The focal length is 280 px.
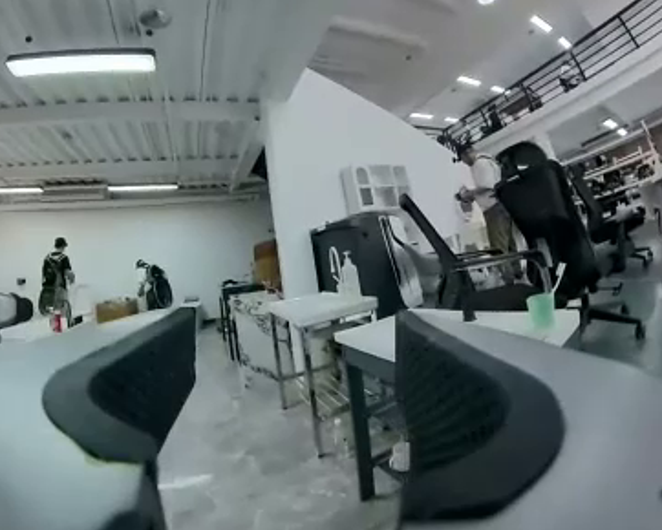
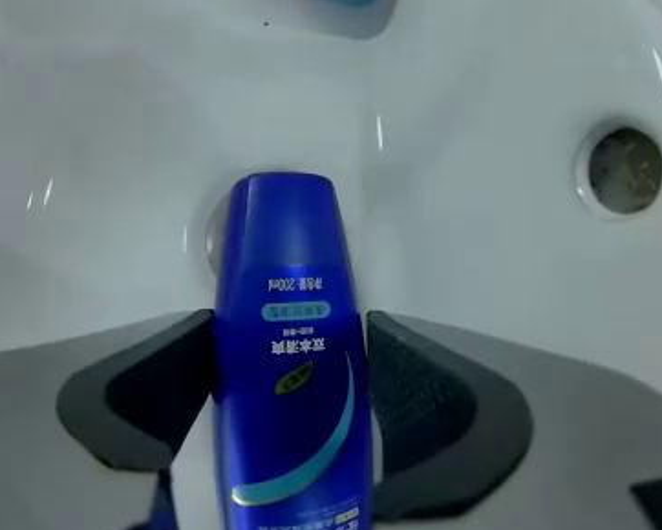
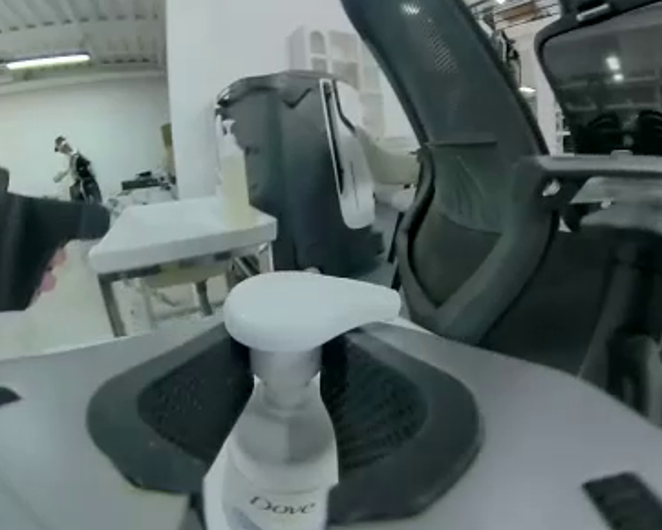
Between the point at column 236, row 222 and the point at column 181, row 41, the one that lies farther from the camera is the point at column 181, row 41.
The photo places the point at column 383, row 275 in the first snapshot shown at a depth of 2.13 m.
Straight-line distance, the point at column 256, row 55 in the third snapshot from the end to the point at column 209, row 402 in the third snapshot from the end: 3.01 m.
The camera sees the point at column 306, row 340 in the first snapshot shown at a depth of 1.44 m.
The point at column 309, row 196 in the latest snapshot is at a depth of 1.20 m.
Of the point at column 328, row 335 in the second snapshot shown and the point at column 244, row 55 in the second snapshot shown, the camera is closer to the point at column 328, row 335 in the second snapshot shown.
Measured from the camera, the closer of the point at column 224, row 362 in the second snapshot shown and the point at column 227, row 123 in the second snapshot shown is the point at column 224, row 362 in the second snapshot shown.
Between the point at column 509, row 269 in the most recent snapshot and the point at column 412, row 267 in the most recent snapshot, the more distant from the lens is the point at column 412, row 267 in the most recent snapshot.
